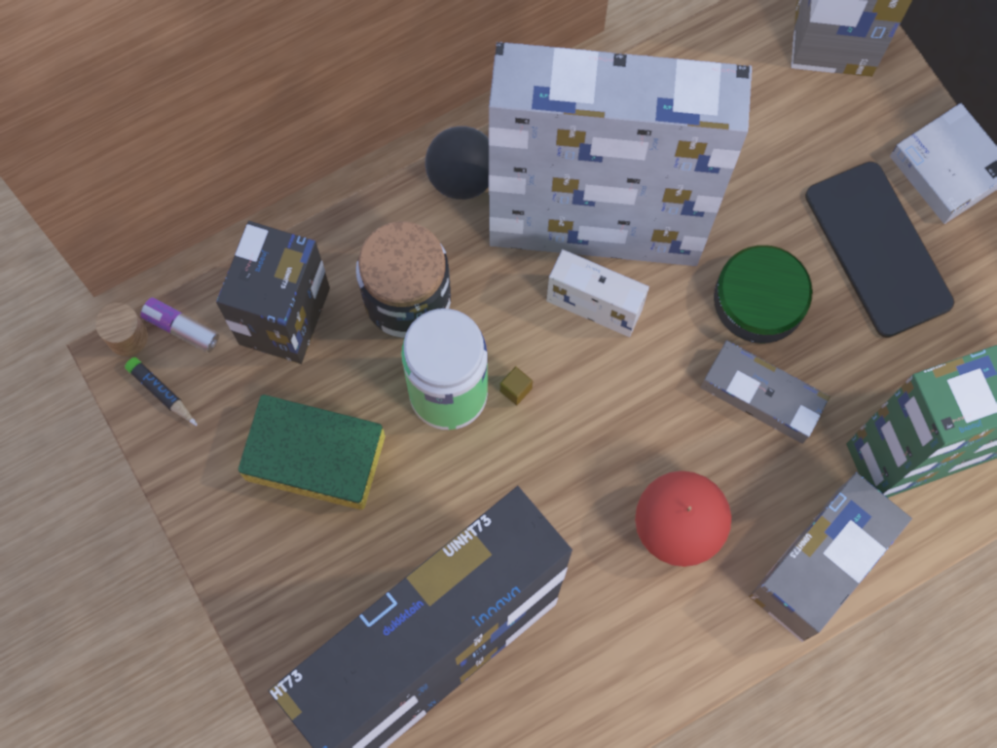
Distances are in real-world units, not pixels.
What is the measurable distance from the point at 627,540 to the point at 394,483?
0.210 meters

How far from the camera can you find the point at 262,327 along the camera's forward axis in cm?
130.2

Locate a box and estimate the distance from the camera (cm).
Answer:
[830,558], 126.5 cm

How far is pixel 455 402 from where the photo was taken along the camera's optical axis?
1276 mm

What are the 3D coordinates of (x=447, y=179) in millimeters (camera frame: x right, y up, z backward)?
(-46, 174, -1377)

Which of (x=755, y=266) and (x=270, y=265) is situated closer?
(x=270, y=265)

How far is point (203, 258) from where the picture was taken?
222.6cm

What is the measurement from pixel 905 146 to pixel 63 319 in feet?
4.187

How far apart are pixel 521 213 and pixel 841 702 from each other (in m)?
1.028

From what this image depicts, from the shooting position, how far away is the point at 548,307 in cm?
140.0

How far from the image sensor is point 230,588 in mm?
1329

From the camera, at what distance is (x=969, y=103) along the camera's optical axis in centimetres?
164.0

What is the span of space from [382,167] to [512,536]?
4.264 feet

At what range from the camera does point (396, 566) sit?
1.334m

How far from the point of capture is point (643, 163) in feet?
3.949

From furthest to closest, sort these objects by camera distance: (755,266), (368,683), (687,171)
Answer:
(755,266) → (687,171) → (368,683)

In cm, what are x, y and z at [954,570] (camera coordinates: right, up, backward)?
(62.5, -26.9, -210.7)

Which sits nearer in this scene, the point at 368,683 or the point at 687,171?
the point at 368,683
